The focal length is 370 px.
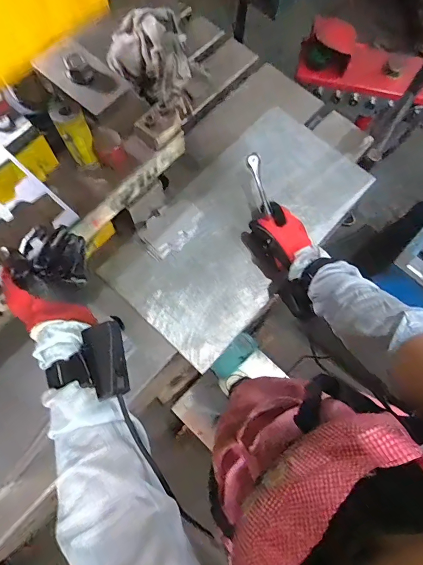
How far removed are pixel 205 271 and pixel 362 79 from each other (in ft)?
3.217

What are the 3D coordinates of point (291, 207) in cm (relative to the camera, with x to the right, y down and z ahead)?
(15.4, -14.5, 71.3)

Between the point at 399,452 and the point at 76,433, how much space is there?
0.879 feet

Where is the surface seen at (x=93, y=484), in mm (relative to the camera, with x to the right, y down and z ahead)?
(-104, 178, 327)

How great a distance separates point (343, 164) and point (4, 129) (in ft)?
1.955

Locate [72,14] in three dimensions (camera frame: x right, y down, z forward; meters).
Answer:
(-0.070, -0.134, 0.185)

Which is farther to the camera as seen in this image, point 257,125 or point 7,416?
point 257,125

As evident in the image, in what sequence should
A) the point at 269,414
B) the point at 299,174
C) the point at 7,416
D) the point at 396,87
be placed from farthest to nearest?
the point at 396,87, the point at 299,174, the point at 269,414, the point at 7,416

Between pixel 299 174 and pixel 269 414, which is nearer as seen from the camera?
pixel 269 414

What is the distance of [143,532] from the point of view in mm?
315

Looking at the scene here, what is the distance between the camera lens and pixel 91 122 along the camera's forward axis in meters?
0.576

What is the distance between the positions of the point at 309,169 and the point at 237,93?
0.252m

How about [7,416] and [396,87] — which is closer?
[7,416]

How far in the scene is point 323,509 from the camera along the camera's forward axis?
0.258 metres

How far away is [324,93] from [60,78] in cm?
92.5

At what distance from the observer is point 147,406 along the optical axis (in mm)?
1361

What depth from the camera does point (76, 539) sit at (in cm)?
30.4

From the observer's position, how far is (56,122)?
48.9cm

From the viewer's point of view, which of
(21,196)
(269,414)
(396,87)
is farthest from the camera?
(396,87)

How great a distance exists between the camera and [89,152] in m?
0.536

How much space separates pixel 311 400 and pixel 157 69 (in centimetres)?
67.2

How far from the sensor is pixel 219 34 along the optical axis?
2.727 feet

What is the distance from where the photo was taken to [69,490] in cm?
33.0
